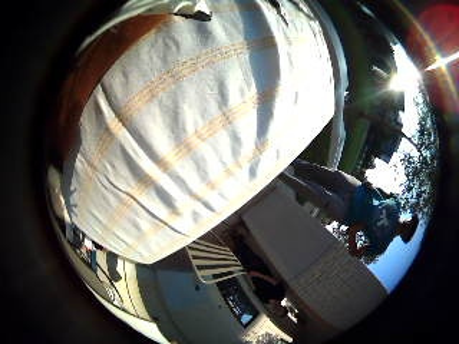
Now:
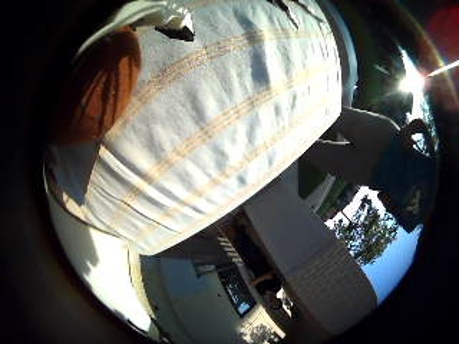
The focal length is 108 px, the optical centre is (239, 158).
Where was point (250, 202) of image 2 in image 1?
[248, 211]
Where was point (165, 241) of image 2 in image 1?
[169, 246]
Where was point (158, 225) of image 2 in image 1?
[164, 226]
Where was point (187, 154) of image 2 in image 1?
[208, 138]
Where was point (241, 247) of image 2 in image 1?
[241, 256]
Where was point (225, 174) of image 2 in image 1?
[239, 164]
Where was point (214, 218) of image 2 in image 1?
[222, 218]
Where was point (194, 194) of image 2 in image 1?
[207, 186]
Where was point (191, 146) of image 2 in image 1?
[212, 130]
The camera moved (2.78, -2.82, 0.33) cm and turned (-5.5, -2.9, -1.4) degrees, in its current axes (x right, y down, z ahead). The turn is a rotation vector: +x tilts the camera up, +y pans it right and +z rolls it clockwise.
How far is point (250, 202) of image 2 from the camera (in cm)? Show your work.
Match in image 1: (248, 211)
Lens distortion: small
Corrected for the turn = (248, 211) rotated by (5.5, 2.9, 1.4) degrees = (252, 199)
Disparity in y = 199 - 202 = -3 px, too small to triangulate
Depth by eye ≈ 168.6 cm
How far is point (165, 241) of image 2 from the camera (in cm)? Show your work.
Match in image 1: (169, 246)
Lens distortion: too large to triangulate
Depth by eye ≈ 17.4 cm
